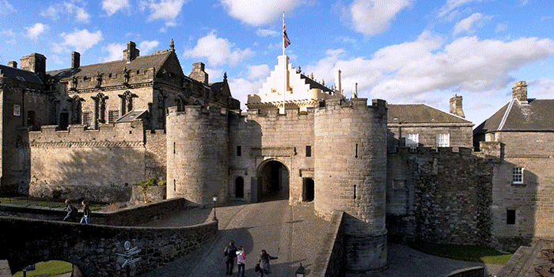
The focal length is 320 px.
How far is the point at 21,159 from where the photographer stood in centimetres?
2812

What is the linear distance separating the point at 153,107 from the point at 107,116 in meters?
5.28

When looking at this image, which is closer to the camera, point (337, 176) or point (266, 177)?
point (337, 176)

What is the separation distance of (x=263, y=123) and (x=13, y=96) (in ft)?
74.4

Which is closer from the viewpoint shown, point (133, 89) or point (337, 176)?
point (337, 176)

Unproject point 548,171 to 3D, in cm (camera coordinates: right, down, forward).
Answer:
(1784, 216, 2116)

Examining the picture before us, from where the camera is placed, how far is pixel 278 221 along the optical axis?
16562 mm

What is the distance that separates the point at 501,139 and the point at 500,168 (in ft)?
6.52

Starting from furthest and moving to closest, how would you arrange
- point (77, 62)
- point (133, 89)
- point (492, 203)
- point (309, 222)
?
point (77, 62) → point (133, 89) → point (492, 203) → point (309, 222)

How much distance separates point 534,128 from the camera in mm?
21516

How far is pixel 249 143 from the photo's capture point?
68.7 feet

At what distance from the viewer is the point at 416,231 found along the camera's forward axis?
2188cm

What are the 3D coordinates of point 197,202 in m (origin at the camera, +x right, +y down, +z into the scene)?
(-4.73, 3.79, 19.17)

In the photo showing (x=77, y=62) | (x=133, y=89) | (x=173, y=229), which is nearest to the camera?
(x=173, y=229)

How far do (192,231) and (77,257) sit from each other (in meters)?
4.23

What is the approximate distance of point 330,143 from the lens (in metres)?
16.7

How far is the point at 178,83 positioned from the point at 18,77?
14.7 m

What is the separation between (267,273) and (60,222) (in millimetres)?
7228

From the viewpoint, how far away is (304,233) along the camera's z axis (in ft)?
48.5

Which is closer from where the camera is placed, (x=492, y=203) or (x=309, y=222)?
(x=309, y=222)

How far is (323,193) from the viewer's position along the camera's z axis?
16.8m

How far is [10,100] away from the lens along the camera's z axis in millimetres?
27234

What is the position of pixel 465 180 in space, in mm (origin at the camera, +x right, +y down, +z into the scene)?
(12673, 2843, 21641)
